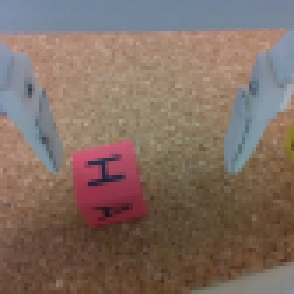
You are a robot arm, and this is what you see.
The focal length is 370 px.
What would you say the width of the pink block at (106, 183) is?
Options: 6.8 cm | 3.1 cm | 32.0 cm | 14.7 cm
3.1 cm
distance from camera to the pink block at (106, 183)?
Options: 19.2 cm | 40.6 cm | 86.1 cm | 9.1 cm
19.2 cm
